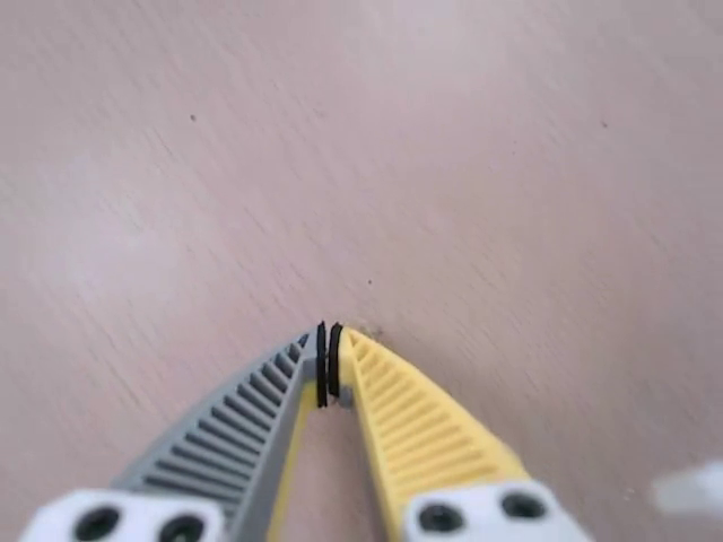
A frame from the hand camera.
Say which is more distant from the camera: the surface at column 294, row 112 or the surface at column 216, row 516. Reply in plain English.
Comparing the surface at column 216, row 516 and the surface at column 294, row 112, the more distant object is the surface at column 294, row 112.

What's the camera depth reading for the surface at column 505, row 273? Round it. Reply in plain English.
The estimated depth of the surface at column 505, row 273 from the camera is 14 centimeters.

How far off is the surface at column 208, row 314 from whoever took this picture? Round it. Reply in plain English.
The surface at column 208, row 314 appears at a camera distance of 14 centimeters.

In the actual world, the surface at column 340, row 174 is how far from the surface at column 393, row 72? Round it. Reply in plain English.
The estimated distance from the surface at column 393, row 72 to the surface at column 340, row 174 is 3 centimeters.

What's the camera depth reading for the surface at column 393, row 72? Round it. Reply in plain English.
From the viewpoint of this photo, the surface at column 393, row 72 is 14 centimeters away.

depth of the surface at column 296, row 151
Round it. Reply in plain English.
From the viewpoint of this photo, the surface at column 296, row 151 is 14 centimeters away.

